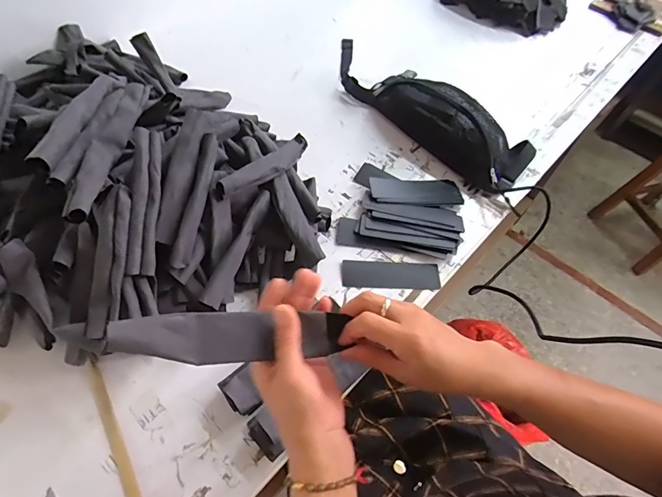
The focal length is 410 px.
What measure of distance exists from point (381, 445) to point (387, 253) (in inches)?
10.99

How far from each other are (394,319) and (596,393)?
0.21 metres

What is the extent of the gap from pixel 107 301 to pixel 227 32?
904 millimetres

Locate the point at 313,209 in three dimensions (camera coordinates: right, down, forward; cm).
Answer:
(-2.7, -5.8, 60.9)

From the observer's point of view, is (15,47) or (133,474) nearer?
(133,474)

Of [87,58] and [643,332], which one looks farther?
[643,332]

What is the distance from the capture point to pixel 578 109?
869 millimetres

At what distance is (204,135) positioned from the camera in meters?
0.55

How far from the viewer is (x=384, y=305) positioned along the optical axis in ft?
1.22

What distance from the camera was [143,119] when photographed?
1.949 feet

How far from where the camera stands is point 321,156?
0.77 m

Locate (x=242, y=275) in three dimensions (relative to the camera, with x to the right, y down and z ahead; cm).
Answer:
(-13.3, 4.0, 60.9)

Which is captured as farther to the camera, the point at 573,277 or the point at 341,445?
the point at 573,277

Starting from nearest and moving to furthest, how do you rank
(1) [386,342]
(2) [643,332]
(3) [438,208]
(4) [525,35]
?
(1) [386,342] < (3) [438,208] < (4) [525,35] < (2) [643,332]

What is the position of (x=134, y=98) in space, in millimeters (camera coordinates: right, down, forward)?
(-293, -223, 595)

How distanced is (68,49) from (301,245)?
61.6 centimetres

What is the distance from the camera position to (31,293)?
47.1cm

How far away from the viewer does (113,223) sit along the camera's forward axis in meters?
0.48

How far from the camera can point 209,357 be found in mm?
341

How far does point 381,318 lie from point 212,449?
305mm

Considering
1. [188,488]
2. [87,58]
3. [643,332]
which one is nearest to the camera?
[188,488]

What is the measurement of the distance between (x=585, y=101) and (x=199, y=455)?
0.96 metres

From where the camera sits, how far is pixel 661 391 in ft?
4.52
